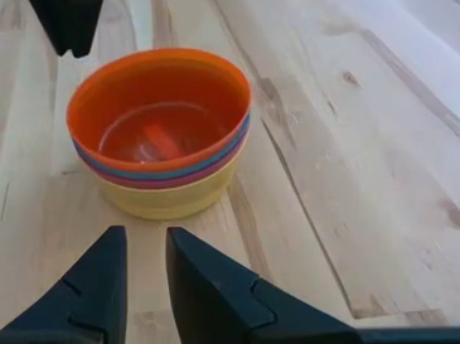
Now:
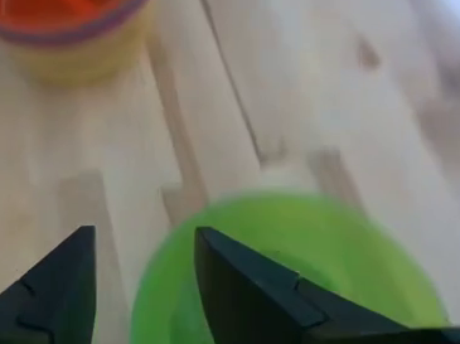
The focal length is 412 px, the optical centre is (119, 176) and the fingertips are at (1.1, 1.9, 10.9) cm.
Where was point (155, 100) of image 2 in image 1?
[237, 239]
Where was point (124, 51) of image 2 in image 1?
[208, 195]
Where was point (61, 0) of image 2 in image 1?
[153, 147]
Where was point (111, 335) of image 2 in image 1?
out of view
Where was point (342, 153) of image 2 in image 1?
[443, 316]
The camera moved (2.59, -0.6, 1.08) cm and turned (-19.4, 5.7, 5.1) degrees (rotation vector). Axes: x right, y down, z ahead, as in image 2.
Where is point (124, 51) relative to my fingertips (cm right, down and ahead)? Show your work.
Same point in image 1: (208, 195)
Lens distortion: small
Corrected for the turn = (208, 195) rotated by (19.4, -5.7, -5.1) degrees = (164, 46)
Disparity in x = 164 − 124 = 40 px
Pixels from centre = 164 − 119 = 45 px
Depth = (focal length × move right − pixels from centre × move ahead) ÷ disparity = (412 × 2.59 − 45 × 1.08) ÷ 40 = (1067.08 − 48.6) ÷ 40 = 1018.48 ÷ 40 = 25.5 cm
Right of the camera = (x − centre x) × depth ÷ focal length = (124 − 119) × 25.5 ÷ 412 = 0.3 cm
Down from the camera = (y − centre y) × depth ÷ focal length = (51 − 176) × 25.5 ÷ 412 = -7.7 cm
From the fingertips = (right, down, depth) − fingertips = (0.3, -7.7, 25.5) − (1.1, 1.9, 10.9) = (-0.8, -9.6, 14.6) cm
Between the fingers? no
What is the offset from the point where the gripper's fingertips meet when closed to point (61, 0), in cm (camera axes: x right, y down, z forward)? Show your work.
Same point in image 1: (153, 147)
Lens distortion: small
Corrected for the turn = (153, 147) rotated by (19.4, -5.7, -5.1) degrees = (103, -3)
Disparity in x = 103 − 61 = 42 px
Pixels from centre = 103 − 119 = -16 px
Depth = (focal length × move right − pixels from centre × move ahead) ÷ disparity = (412 × 2.59 − (-16) × 1.08) ÷ 42 = (1067.08 − (-17.28)) ÷ 42 = 1084.36 ÷ 42 = 25.8 cm
Right of the camera = (x − centre x) × depth ÷ focal length = (61 − 119) × 25.8 ÷ 412 = -3.6 cm
Down from the camera = (y − centre y) × depth ÷ focal length = (0 − 176) × 25.8 ÷ 412 = -11.0 cm
From the fingertips = (right, down, depth) − fingertips = (-3.6, -11.0, 25.8) − (1.1, 1.9, 10.9) = (-4.7, -12.9, 14.9) cm
Between the fingers? no
